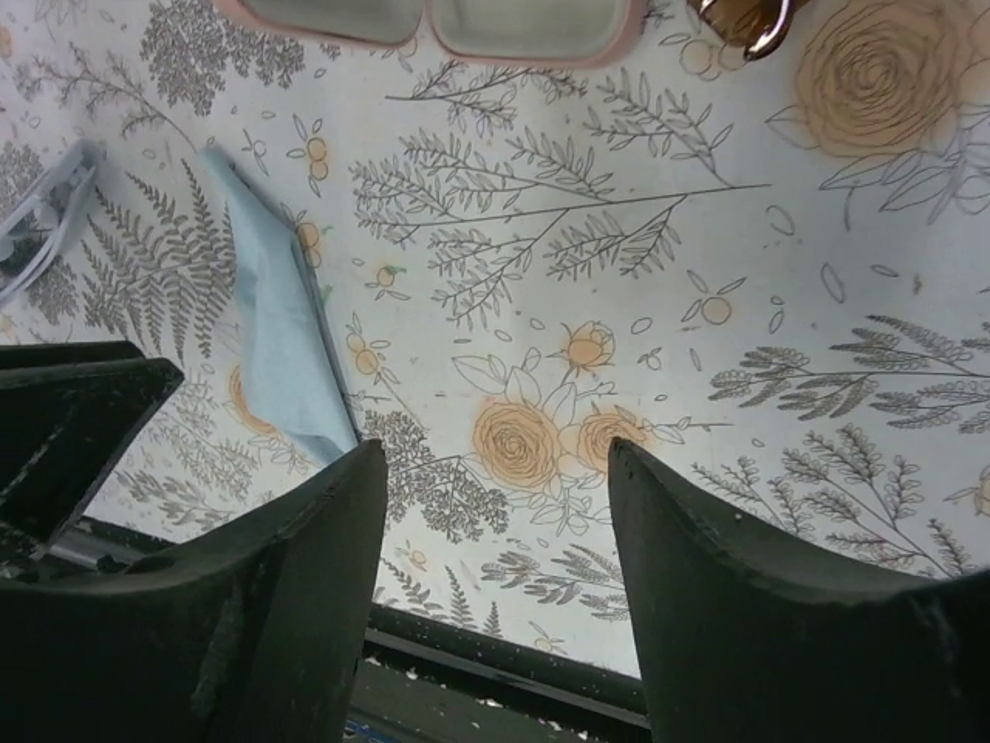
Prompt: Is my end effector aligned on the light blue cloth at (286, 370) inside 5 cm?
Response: no

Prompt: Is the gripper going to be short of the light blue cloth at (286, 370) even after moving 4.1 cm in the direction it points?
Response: yes

